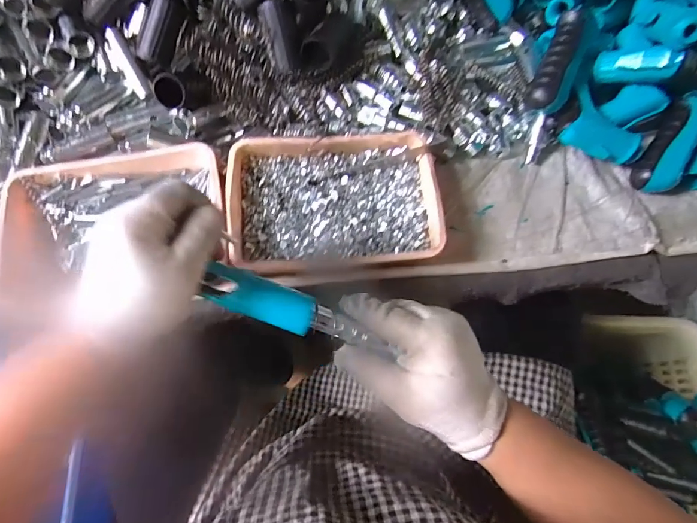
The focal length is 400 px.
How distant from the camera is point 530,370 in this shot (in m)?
0.496

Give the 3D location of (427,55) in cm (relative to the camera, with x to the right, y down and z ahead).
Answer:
(8.7, -22.7, 44.4)

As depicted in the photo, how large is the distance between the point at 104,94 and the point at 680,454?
0.951 meters

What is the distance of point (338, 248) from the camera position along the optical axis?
15.54 inches

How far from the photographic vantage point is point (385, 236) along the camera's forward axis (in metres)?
0.400

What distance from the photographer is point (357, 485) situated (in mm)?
311

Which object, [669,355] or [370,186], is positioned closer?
[370,186]

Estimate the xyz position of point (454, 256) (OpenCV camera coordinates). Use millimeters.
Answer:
(109, -6, 421)

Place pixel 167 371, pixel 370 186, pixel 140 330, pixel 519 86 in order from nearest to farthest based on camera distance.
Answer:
pixel 140 330 → pixel 370 186 → pixel 519 86 → pixel 167 371

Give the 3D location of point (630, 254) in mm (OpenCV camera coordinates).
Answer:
(287, -7, 421)

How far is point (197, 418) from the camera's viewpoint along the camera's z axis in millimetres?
645

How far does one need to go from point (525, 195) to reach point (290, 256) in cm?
26.5

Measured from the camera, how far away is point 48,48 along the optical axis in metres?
0.395

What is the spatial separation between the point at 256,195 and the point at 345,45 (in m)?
0.182

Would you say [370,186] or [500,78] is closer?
[370,186]

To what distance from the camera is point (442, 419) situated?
0.919 ft

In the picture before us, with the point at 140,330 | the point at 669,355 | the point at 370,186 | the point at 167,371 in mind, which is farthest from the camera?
the point at 669,355

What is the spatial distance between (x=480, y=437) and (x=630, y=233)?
29.2 centimetres

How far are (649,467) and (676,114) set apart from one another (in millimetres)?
566

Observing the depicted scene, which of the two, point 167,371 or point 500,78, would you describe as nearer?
point 500,78

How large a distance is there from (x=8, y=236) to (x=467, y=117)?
1.559 feet

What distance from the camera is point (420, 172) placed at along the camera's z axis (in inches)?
16.44

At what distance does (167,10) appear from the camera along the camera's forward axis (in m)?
0.388
